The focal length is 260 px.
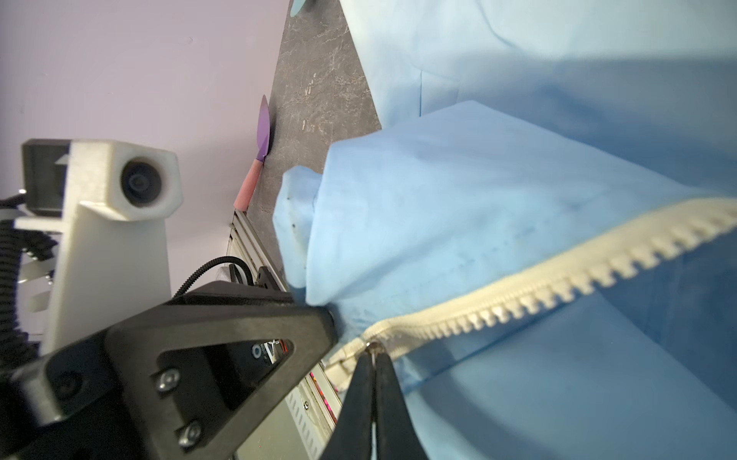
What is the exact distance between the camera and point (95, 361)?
89 mm

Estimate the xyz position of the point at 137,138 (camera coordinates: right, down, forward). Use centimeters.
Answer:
(-41.9, -13.8, 46.0)

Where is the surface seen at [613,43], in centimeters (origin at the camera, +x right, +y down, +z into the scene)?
(9.7, -6.8, 10.4)

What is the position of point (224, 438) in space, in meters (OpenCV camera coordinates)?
(-0.056, 0.077, 0.098)

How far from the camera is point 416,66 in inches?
7.13

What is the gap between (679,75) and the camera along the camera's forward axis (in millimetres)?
98

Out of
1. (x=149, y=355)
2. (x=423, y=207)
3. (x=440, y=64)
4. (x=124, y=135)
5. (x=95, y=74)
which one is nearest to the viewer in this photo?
(x=423, y=207)

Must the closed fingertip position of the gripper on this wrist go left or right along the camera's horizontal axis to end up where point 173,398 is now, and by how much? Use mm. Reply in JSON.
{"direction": "left", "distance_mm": 73}

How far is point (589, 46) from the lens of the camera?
0.11 meters

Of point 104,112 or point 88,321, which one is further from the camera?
point 104,112

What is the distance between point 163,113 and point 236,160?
0.458 ft

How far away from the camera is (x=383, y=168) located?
81 millimetres

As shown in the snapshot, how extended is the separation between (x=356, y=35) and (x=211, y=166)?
1.590 feet

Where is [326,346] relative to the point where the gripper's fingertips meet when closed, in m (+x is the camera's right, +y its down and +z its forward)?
(-0.016, -0.006, 0.004)

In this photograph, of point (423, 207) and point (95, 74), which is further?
point (95, 74)

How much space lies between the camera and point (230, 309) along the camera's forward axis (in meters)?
0.10

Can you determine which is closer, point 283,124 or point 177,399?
point 177,399

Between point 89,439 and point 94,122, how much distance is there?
53.4cm

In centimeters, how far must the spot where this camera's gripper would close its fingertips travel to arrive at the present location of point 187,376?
7.3

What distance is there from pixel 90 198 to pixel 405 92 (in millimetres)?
187

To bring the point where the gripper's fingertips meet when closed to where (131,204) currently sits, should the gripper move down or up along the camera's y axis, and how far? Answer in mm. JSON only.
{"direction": "up", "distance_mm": 58}

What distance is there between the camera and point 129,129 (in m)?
0.45

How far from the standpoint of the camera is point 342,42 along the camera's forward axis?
0.34m

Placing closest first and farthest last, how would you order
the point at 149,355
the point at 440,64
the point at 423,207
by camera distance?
the point at 423,207
the point at 149,355
the point at 440,64

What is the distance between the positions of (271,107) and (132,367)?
0.49 metres

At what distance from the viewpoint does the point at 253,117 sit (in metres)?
0.54

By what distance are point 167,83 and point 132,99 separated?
0.06m
